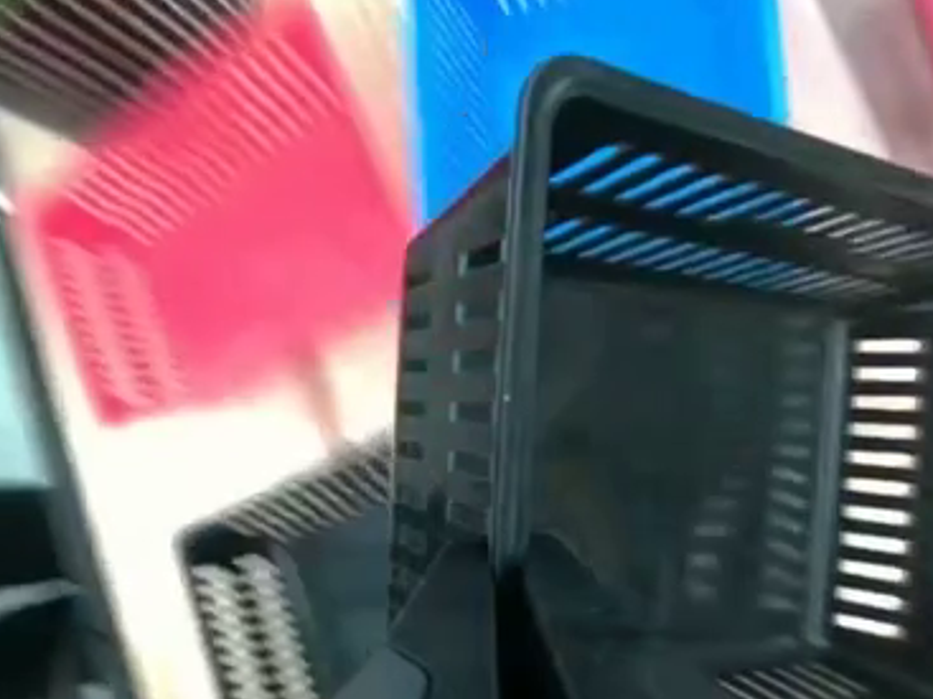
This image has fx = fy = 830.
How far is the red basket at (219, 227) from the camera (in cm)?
38.6
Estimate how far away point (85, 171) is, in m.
0.383
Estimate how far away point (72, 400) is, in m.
0.413
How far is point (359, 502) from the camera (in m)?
0.346
